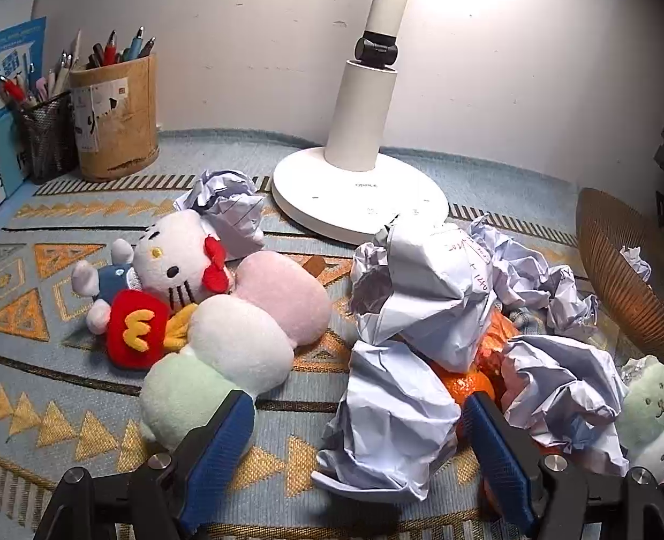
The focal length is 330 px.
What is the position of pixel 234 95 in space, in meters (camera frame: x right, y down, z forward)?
(-0.108, -0.193, 0.315)

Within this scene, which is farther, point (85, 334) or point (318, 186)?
point (318, 186)

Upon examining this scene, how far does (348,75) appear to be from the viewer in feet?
0.80

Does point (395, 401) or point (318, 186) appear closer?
point (395, 401)

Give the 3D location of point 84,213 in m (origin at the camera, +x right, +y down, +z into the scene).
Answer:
(-0.221, -0.057, 0.231)

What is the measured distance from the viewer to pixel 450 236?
0.12 meters

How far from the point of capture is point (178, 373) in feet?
0.36

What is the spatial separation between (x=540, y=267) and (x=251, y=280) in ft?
0.59

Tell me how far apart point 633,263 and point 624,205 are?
100mm

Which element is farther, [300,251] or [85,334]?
[300,251]

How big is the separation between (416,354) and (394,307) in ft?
0.07

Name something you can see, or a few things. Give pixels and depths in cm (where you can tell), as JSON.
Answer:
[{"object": "three-ball plush", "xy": [232, 341], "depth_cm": 12.7}, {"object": "orange", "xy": [470, 386]}, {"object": "white cat plush", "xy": [168, 266], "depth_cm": 15.1}, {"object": "crumpled paper ball", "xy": [393, 427], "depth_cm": 9.7}, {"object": "counter", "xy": [93, 432], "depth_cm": 11.3}]

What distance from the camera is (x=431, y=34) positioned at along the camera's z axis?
26.8 centimetres

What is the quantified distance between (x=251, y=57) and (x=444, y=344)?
1.087 feet

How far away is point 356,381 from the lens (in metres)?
0.11

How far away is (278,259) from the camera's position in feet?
0.54

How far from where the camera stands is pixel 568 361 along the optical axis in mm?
104

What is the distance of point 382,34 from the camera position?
8.64 inches
